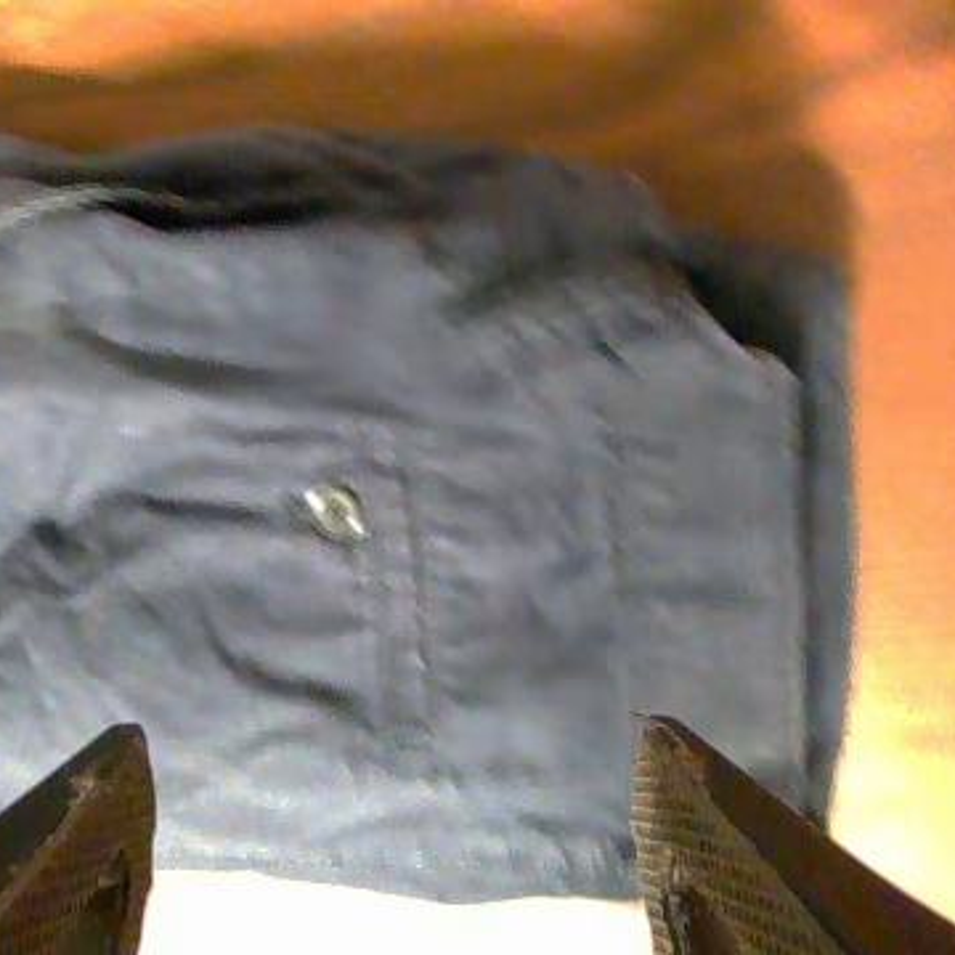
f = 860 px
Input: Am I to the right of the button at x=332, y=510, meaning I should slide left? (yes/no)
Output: Yes.
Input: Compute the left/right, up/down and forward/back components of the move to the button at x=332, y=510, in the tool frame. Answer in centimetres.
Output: Left by 1.6 centimetres, then down by 3.9 centimetres, then forward by 14.4 centimetres.
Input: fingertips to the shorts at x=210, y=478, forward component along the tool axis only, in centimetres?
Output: 15.7 centimetres.
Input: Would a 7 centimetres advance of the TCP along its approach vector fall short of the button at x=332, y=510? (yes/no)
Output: Yes.
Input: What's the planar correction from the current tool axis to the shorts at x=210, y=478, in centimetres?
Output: Left by 5.3 centimetres, then down by 3.5 centimetres.
